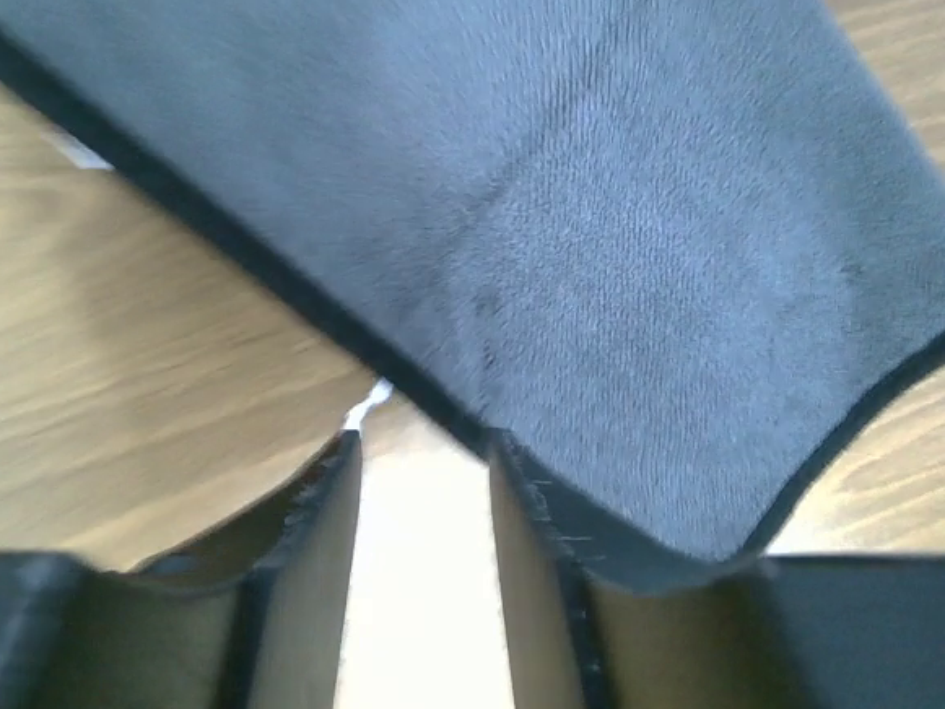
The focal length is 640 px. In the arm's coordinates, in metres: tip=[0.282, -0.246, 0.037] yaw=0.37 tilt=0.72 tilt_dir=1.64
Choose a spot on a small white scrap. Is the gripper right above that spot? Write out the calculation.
Small white scrap: pixel (383, 389)
Going straight down, the gripper lands at: (396, 406)
Error right in the image ≈ -0.003 m
Error up in the image ≈ 0.006 m
Image right, in the arm's axes = (cos(yaw), sin(yaw)) = (cos(0.37), sin(0.37)) = (0.932, 0.362)
Image up, in the arm's axes = (-sin(yaw), cos(yaw)) = (-0.362, 0.932)
Move = error right × image right + error up × image up = -0.003 × (0.932, 0.362) + 0.006 × (-0.362, 0.932) = (-0.005, 0.005) m
New position = tip + move = (0.282, -0.246) + (-0.005, 0.005) = (0.277, -0.241) m
Length of the move = √((-0.005)² + 0.005²) = 0.007 m
Lined up (within 0.02 m)? 0.007 < 0.02, so yes
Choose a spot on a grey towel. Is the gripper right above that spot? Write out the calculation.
Grey towel: pixel (622, 217)
Going straight down, the gripper lands at: (396, 406)
Error right in the image ≈ 0.066 m
Error up in the image ≈ 0.051 m
Image right, in the arm's axes = (cos(yaw), sin(yaw)) = (cos(0.37), sin(0.37)) = (0.932, 0.362)
Image up, in the arm's axes = (-sin(yaw), cos(yaw)) = (-0.362, 0.932)
Move = error right × image right + error up × image up = 0.066 × (0.932, 0.362) + 0.051 × (-0.362, 0.932) = (0.043, 0.071) m
New position = tip + move = (0.282, -0.246) + (0.043, 0.071) = (0.325, -0.175) m
Length of the move = √(0.043² + 0.071²) = 0.083 m
Lined up (within 0.02 m)? 0.083 ≥ 0.02, so no
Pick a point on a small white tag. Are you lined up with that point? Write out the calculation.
Small white tag: pixel (64, 143)
Going straight down, the gripper lands at: (396, 406)
Error right in the image ≈ -0.075 m
Error up in the image ≈ 0.068 m
Image right, in the arm's axes = (cos(yaw), sin(yaw)) = (cos(0.37), sin(0.37)) = (0.932, 0.362)
Image up, in the arm's axes = (-sin(yaw), cos(yaw)) = (-0.362, 0.932)
Move = error right × image right + error up × image up = -0.075 × (0.932, 0.362) + 0.068 × (-0.362, 0.932) = (-0.095, 0.036) m
New position = tip + move = (0.282, -0.246) + (-0.095, 0.036) = (0.187, -0.210) m
Length of the move = √((-0.095)² + 0.036²) = 0.102 m
Lined up (within 0.02 m)? 0.102 ≥ 0.02, so no
